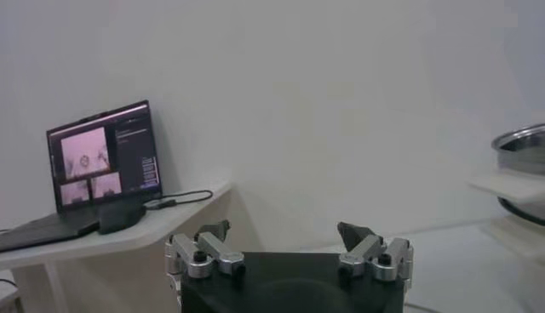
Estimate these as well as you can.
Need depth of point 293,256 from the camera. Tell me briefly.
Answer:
Maybe 17.0 cm.
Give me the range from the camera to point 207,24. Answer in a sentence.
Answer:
The camera is 69.3 cm from point 207,24.
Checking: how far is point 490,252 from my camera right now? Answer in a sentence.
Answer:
Its depth is about 49.4 cm.
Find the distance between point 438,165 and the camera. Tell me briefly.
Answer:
61.2 cm, roughly.
